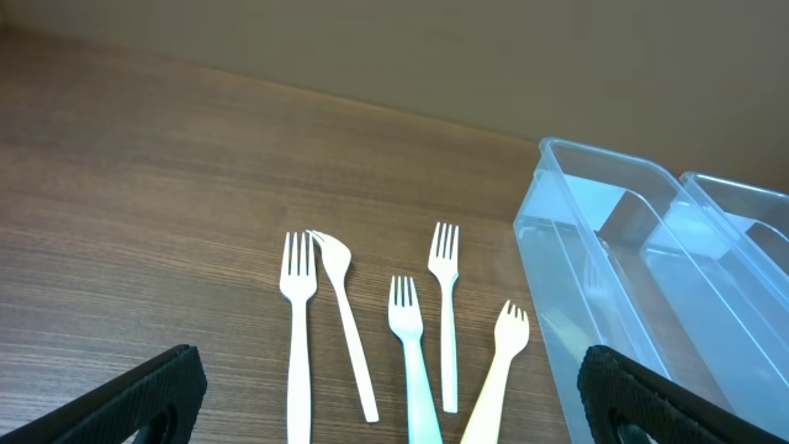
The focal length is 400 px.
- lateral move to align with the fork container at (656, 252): right 27.9 centimetres
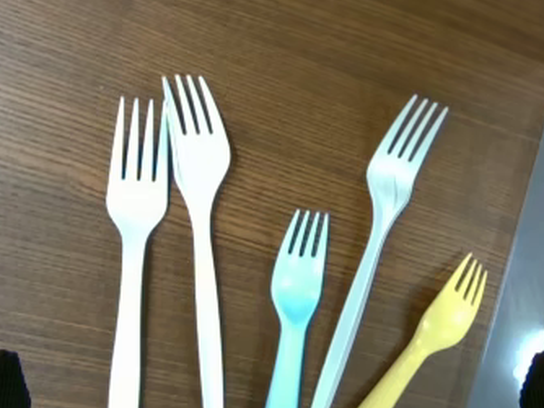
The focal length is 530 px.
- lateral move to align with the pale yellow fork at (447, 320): right 8.7 centimetres
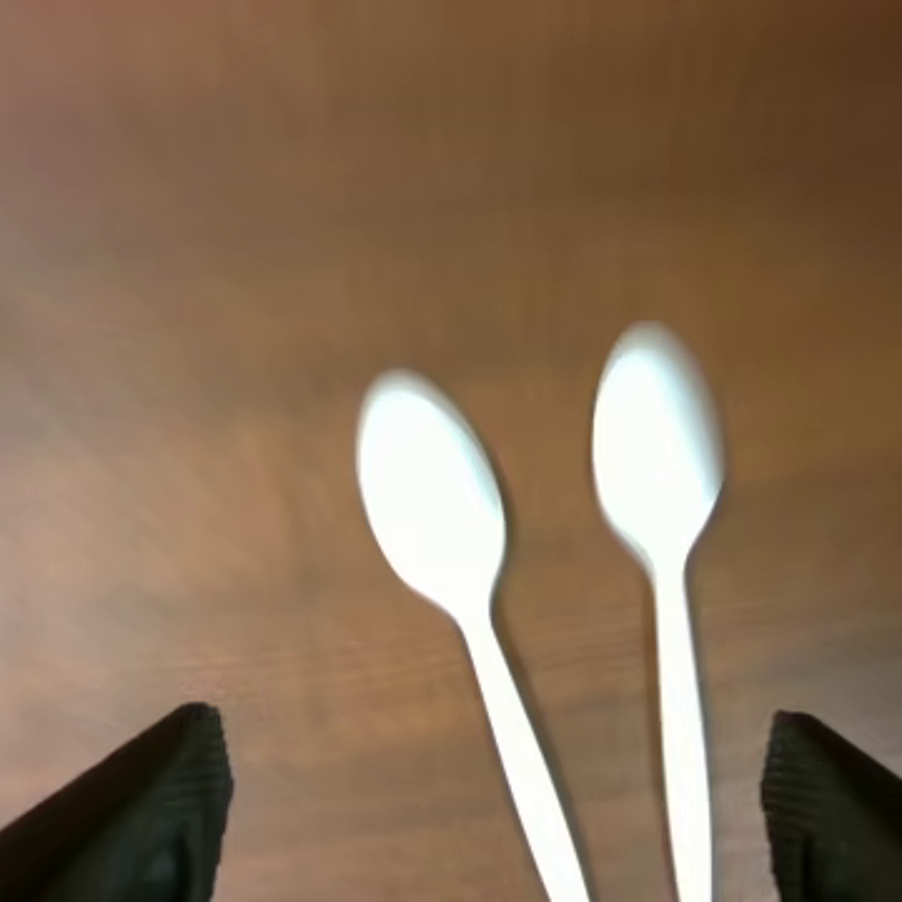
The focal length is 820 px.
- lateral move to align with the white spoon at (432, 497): left 1.7 centimetres
